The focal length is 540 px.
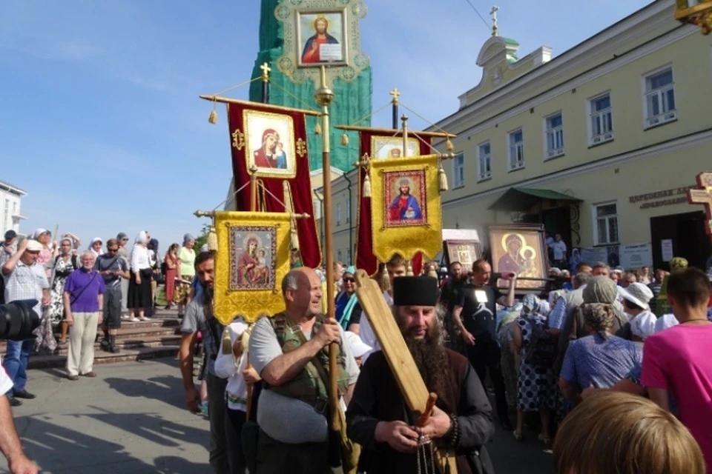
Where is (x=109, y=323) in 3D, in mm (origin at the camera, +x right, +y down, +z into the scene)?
(-4472, 1567, 9867)

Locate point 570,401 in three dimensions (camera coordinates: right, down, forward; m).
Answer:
(1.66, 1.28, 4.21)

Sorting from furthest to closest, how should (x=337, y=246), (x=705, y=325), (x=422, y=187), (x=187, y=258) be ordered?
(x=337, y=246) > (x=187, y=258) > (x=422, y=187) > (x=705, y=325)

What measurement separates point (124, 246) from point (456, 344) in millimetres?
8242

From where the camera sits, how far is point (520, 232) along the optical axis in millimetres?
8867

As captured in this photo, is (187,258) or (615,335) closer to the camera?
(615,335)

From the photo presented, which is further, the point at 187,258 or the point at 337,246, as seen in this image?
the point at 337,246

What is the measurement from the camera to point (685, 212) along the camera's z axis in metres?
14.5

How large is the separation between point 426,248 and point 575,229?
45.6ft

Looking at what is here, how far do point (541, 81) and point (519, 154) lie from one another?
2984 millimetres

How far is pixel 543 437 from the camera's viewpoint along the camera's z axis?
5.54 metres

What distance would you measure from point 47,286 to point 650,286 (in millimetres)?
9161

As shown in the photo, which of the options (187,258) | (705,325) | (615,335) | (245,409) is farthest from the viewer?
(187,258)

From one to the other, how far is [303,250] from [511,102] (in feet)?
50.4

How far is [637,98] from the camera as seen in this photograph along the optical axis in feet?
53.7

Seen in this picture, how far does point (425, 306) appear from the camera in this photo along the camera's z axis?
2555 mm

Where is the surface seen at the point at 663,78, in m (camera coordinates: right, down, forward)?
(8.93, -4.60, 15.81)

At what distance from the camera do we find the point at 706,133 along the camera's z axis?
1422 cm

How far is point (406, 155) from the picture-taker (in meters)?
7.06

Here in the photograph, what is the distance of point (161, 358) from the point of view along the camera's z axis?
403 inches

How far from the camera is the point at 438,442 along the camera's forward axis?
87.4 inches

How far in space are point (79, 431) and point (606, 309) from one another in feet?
17.9

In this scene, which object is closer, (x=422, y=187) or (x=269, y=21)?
(x=422, y=187)
